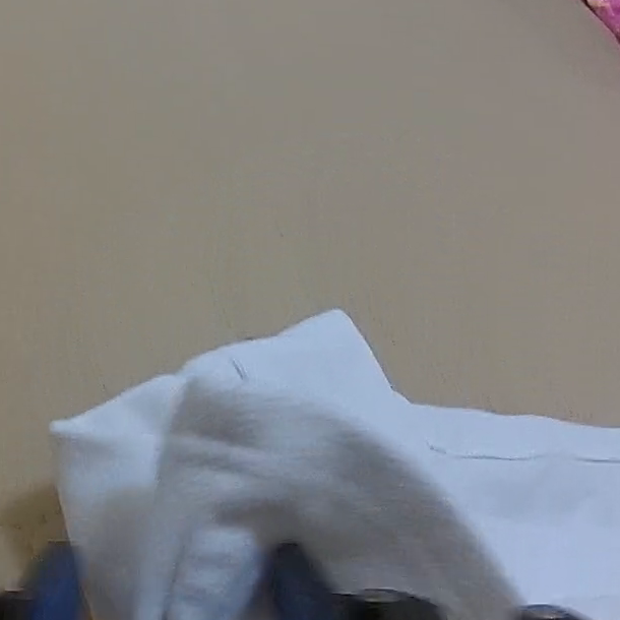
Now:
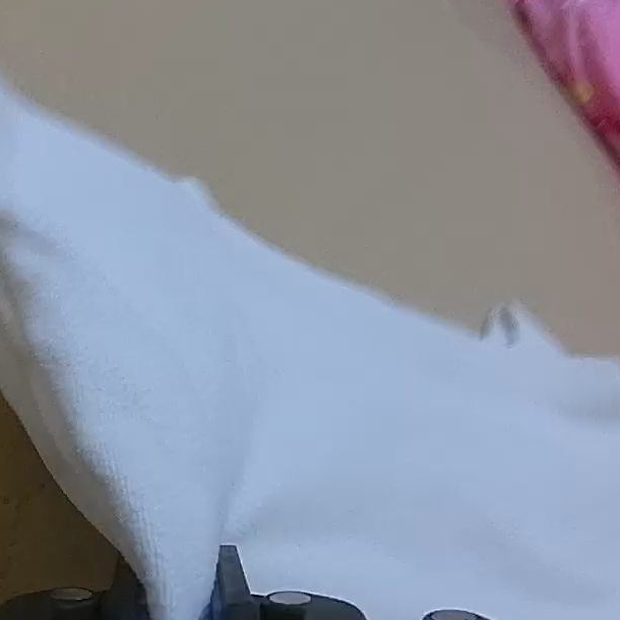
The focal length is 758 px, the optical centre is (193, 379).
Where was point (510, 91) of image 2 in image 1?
out of view
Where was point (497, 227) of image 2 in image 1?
out of view
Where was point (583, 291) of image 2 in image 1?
out of view
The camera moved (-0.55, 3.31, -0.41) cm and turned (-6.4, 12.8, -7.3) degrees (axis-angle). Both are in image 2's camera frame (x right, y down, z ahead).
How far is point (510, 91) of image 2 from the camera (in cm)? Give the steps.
In image 1: out of view, so can't triangulate
Estimated depth ≈ 81.4 cm
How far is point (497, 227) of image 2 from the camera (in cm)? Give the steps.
In image 1: out of view, so can't triangulate
Estimated depth ≈ 53.2 cm
